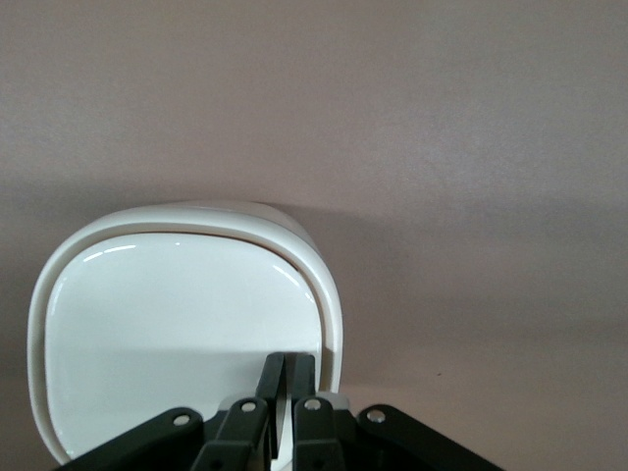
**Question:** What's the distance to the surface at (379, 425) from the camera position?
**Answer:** 9.9 cm

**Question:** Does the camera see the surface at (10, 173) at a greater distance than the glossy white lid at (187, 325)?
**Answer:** yes

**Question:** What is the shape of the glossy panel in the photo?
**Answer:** A rounded square

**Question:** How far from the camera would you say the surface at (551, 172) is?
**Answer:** 28.9 cm

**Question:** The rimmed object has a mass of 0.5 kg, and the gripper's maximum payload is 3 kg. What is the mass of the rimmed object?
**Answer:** 0.5 kg

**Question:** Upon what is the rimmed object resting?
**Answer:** A plain brownish-grey surface

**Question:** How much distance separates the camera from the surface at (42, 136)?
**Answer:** 26.5 cm

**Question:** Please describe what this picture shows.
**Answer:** A black robotic gripper is positioned in front of a glossy white object with rounded corners and a raised rim, which rests on a plain brownish-grey surface.

